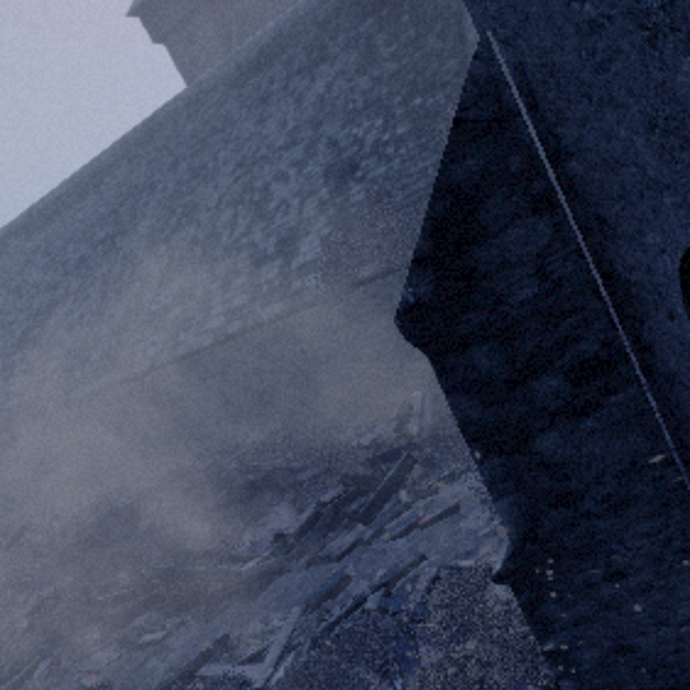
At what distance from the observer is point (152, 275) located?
22302 mm

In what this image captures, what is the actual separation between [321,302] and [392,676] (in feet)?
31.1

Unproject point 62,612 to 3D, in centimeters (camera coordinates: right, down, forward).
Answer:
(-516, 498, 1460)

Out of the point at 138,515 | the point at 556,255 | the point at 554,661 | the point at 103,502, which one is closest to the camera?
the point at 556,255

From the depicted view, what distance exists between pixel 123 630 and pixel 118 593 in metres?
1.13

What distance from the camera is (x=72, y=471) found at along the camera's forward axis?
25.6 meters

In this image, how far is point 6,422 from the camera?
2610cm

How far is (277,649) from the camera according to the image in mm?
9744

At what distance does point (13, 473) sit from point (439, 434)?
63.4ft

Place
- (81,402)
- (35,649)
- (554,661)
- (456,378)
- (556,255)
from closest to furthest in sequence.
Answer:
1. (556,255)
2. (456,378)
3. (554,661)
4. (35,649)
5. (81,402)

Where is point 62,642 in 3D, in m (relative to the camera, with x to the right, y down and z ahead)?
(-4.98, 5.32, 14.05)

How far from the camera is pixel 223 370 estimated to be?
64.6 feet

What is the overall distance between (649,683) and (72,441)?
22243 mm

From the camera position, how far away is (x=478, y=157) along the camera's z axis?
4.25 m

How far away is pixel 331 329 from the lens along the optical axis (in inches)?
681

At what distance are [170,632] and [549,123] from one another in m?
10.5

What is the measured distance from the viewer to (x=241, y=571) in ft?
41.5

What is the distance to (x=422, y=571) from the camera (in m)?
9.95

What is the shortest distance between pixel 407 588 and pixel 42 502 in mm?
21064

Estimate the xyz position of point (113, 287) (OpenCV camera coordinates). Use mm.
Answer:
(-6689, -1606, 23740)

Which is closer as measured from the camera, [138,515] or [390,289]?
[390,289]

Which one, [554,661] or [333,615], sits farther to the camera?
[333,615]

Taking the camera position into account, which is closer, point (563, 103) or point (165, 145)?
point (563, 103)
